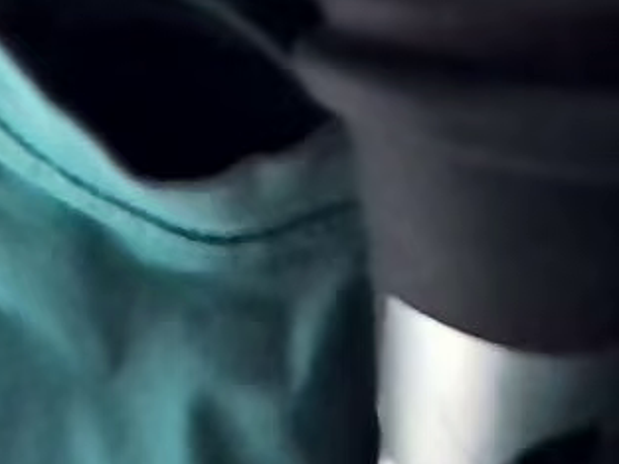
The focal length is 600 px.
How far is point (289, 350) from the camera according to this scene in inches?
2.90

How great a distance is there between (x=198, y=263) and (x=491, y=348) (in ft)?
0.12

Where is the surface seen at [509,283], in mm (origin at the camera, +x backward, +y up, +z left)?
(-51, -4, -16)

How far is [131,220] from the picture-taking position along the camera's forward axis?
73 millimetres

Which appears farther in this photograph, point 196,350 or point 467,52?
point 196,350

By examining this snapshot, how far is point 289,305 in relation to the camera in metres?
0.07

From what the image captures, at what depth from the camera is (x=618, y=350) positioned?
0.162 ft

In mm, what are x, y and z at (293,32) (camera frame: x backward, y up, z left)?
(-68, 23, 2)

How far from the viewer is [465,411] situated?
54 millimetres

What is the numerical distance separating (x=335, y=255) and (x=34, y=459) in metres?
0.05

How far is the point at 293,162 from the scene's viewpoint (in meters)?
0.07

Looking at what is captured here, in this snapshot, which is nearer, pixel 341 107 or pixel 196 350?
pixel 341 107

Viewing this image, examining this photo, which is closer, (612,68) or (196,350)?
(612,68)

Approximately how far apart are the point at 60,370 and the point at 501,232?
58mm

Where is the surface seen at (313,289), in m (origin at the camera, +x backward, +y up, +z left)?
(-0.074, -0.007, 0.000)

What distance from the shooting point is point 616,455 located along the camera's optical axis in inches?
3.25

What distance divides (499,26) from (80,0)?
0.05 m

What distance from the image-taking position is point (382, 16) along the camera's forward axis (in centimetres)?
4.7

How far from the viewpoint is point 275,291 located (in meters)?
0.07
